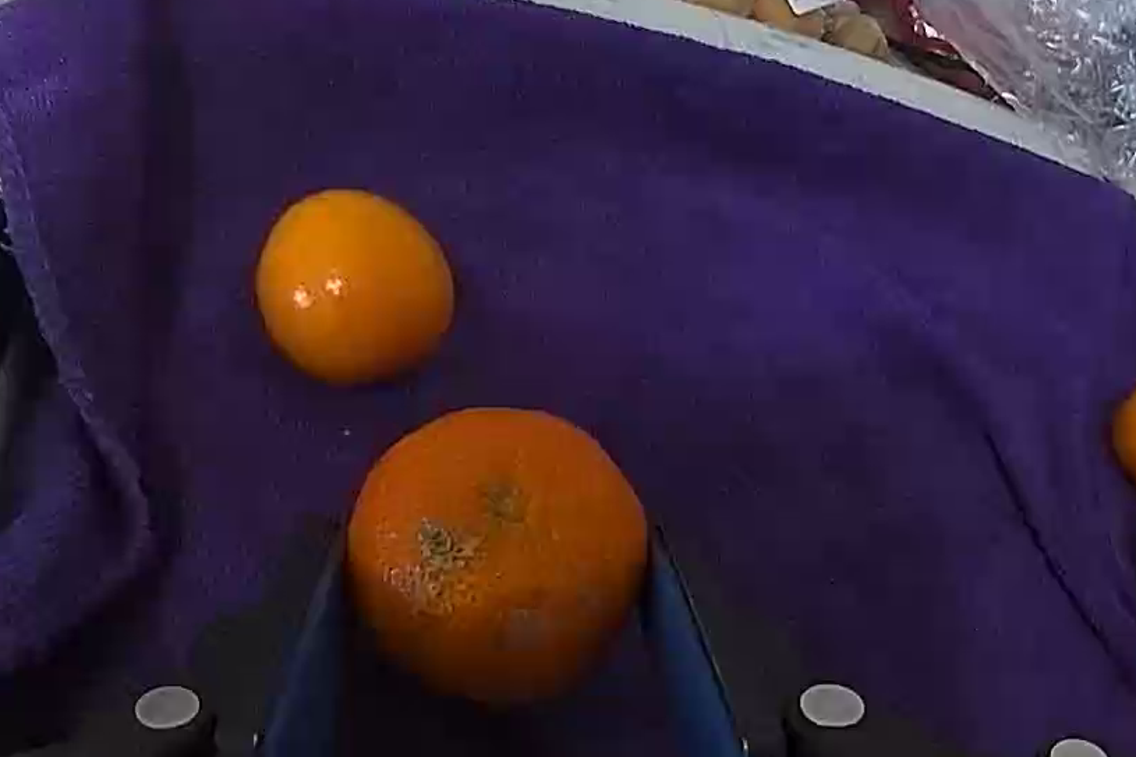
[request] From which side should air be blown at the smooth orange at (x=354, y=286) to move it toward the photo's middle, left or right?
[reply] left
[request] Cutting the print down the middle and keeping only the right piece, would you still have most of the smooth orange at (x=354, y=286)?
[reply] no
